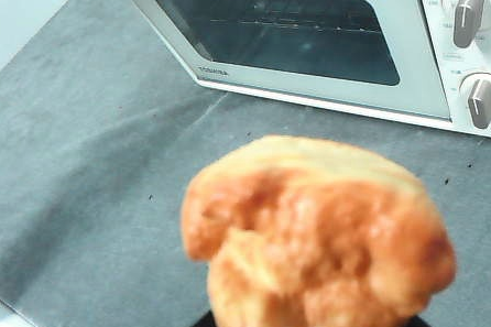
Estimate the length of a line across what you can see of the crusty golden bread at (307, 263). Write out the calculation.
Real span: about 4.4 cm
Edges: (186, 192), (407, 322)
Apparent span = sqrt((407 - 186)^2 + (322 - 192)^2) = 256 px
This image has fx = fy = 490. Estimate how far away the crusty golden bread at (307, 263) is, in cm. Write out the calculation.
Depth = focal length * real span / apparent span = 490 * 4.4 / 256 = 8.4 cm
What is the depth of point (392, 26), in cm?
33.0
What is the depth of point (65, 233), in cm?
54.0
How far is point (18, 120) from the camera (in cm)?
71.8
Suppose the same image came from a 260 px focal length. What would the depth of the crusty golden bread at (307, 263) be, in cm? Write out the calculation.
Depth = focal length * real span / apparent span = 260 * 4.4 / 256 = 4.5 cm
